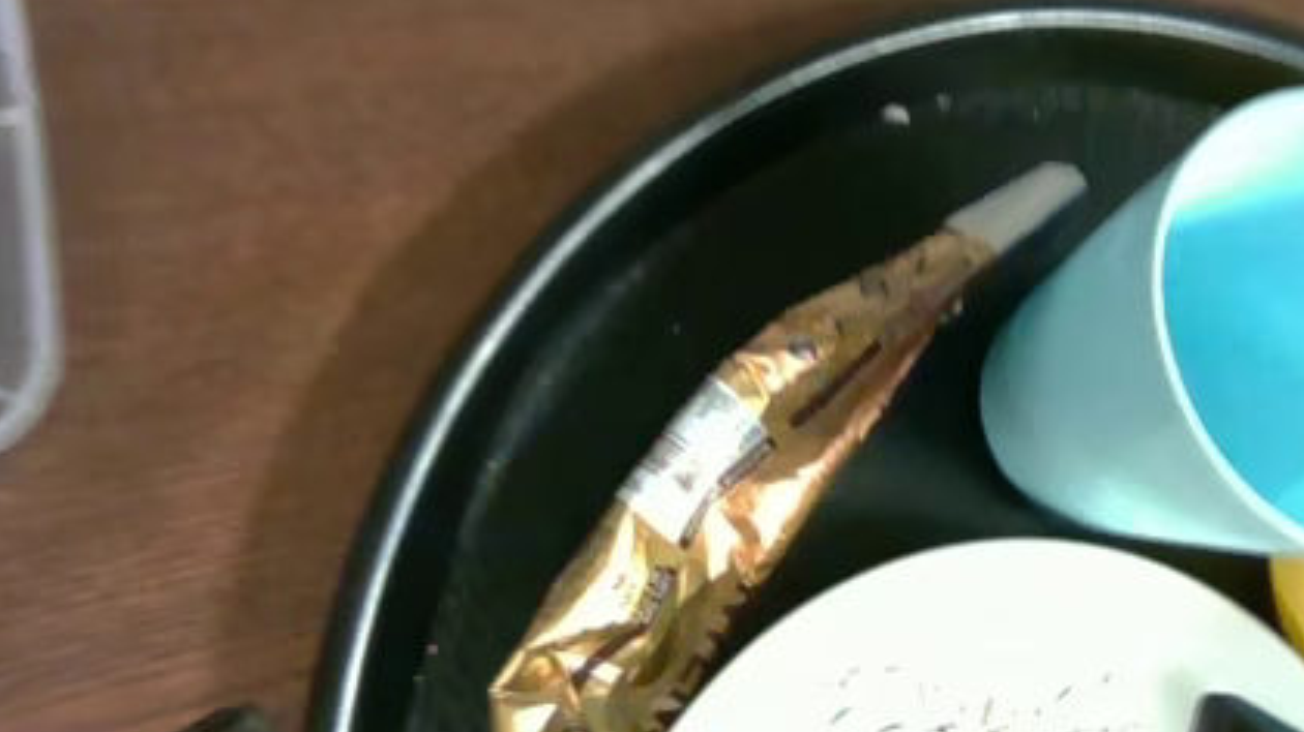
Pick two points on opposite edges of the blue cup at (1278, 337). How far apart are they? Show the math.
Actual size ≈ 7.6 cm
Endpoints: (1263, 553), (1296, 89)
Size in pixels = √((1296 - 1263)² + (553 - 89)²) = 465 px
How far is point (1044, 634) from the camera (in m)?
0.216
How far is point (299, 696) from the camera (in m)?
0.197
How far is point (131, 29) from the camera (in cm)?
21.6
